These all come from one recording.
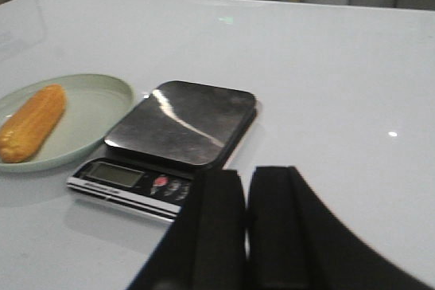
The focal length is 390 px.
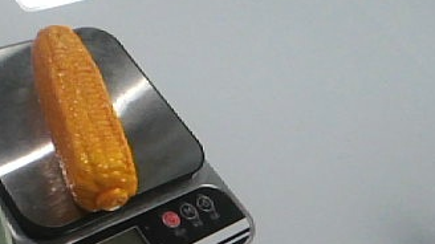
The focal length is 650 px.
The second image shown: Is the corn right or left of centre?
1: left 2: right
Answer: 1: left
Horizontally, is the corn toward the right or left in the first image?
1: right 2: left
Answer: 2: left
